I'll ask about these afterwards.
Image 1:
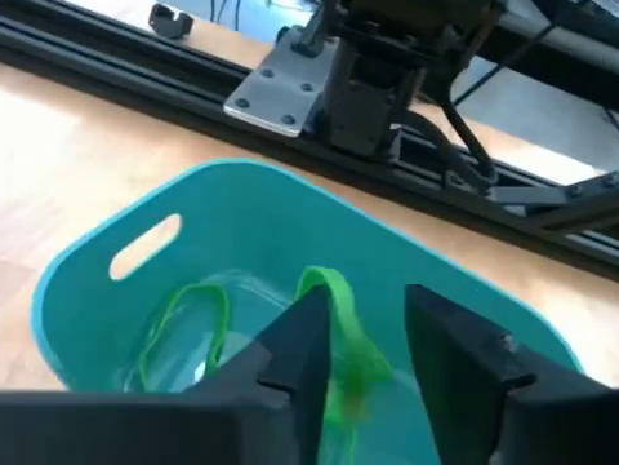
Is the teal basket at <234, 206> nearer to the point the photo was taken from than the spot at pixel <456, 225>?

yes

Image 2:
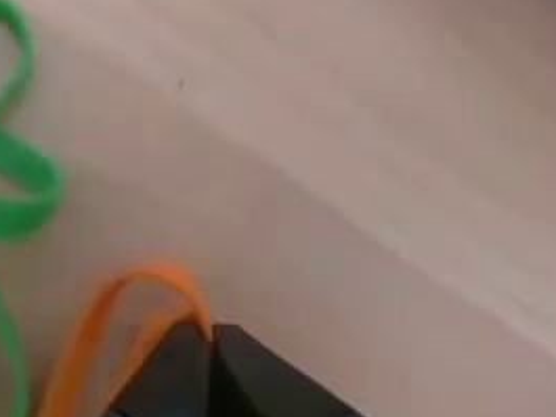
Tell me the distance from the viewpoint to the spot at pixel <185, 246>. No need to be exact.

111 millimeters

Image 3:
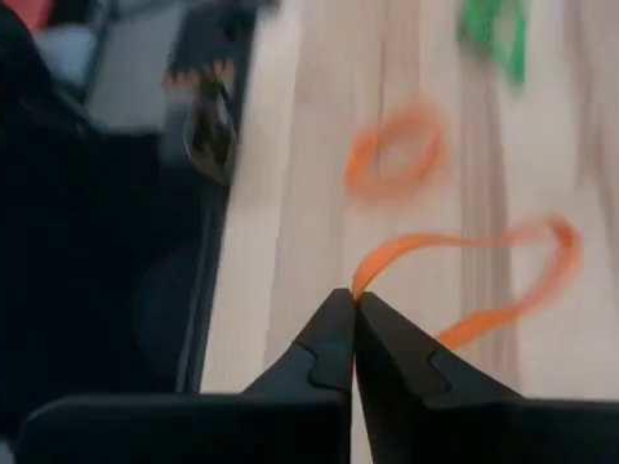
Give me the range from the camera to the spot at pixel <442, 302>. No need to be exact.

218 millimeters

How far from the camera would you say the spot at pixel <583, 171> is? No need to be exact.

209 millimeters

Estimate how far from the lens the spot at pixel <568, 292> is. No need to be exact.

194 millimeters

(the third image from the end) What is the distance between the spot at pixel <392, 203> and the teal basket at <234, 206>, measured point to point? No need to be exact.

133 millimeters

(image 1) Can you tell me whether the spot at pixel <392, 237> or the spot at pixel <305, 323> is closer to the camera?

the spot at pixel <305, 323>

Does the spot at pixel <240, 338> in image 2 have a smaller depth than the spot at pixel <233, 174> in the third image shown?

yes

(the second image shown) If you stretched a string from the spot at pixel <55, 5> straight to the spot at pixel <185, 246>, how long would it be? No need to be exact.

44 millimeters

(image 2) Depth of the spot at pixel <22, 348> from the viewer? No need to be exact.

100 millimeters

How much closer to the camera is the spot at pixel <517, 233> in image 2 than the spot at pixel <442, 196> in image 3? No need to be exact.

103 millimeters

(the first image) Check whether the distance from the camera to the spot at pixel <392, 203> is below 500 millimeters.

yes

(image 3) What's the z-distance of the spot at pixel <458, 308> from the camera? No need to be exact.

213 millimeters

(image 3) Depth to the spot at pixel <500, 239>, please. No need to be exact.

216 millimeters

